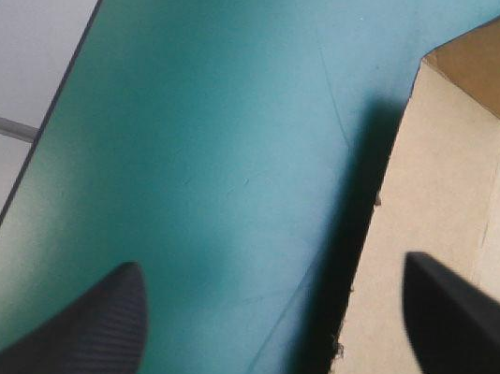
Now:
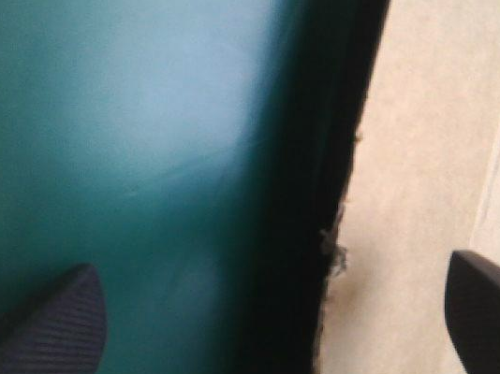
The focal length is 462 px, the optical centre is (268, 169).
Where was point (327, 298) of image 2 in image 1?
[331, 371]
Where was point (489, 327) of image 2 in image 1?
on the gripper
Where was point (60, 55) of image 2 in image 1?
[226, 234]
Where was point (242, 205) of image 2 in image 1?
[297, 319]
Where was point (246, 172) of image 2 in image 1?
[301, 301]
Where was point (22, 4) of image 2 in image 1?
[217, 213]
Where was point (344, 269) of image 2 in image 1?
[341, 357]
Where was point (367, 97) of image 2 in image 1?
[359, 269]
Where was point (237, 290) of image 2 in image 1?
[288, 369]
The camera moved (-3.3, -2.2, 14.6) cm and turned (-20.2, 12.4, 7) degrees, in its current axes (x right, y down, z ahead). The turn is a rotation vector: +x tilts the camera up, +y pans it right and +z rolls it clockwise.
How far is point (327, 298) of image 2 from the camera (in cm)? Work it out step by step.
In image 1: (331, 371)
Lens distortion: small
Without the rotation = (331, 371) rotated by (20.2, -12.4, -7) degrees = (241, 193)
Shift in y = 193 - 298 = -105 px
Pixels from centre = 193 - 169 = 24 px
Depth = (focal length * move down - pixels from centre * move ahead) / shift = (462 * (-2.2) - 24 * 14.6) / (-105) = (-1016.4 - 350.4) / (-105) = -1366.8 / (-105) = 13.0 cm
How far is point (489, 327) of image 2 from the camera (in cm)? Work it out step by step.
In image 1: it moves with the camera, so can't triangulate
Depth ≈ 9.9 cm
